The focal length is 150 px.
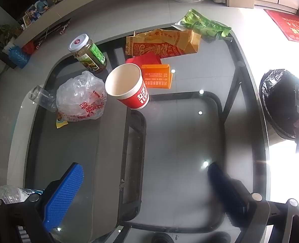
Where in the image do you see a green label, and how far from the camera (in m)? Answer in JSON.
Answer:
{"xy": [98, 54], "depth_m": 0.366}

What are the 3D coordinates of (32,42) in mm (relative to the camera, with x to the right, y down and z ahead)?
(-1996, -1366, 1798)

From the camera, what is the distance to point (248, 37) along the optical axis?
2.707 ft

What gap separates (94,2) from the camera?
5.130 feet

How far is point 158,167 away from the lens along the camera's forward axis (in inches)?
28.23

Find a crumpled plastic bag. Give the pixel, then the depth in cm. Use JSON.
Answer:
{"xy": [81, 99], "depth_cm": 30.3}

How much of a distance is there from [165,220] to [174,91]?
67.0 cm

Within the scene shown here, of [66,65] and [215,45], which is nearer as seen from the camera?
[215,45]

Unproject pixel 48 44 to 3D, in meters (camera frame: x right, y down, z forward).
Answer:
(-1.516, -1.171, 1.757)

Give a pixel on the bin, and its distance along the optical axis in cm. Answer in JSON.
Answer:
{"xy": [275, 98], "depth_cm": 43.3}

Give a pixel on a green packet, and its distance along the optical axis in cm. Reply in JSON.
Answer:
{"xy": [205, 24], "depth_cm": 35.7}

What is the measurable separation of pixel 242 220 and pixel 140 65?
341 mm

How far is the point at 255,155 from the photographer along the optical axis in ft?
0.801

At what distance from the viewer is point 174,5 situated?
1.171 m

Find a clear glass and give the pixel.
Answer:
(42, 98)

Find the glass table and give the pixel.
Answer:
(173, 131)

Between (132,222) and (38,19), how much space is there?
8.258 feet

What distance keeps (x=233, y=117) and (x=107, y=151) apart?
606mm

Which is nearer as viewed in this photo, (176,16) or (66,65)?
(66,65)

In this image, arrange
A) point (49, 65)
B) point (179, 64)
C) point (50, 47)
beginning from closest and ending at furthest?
point (179, 64)
point (49, 65)
point (50, 47)

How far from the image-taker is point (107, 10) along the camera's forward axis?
1514mm

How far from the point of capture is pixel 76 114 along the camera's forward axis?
316 mm

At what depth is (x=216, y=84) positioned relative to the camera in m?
0.777
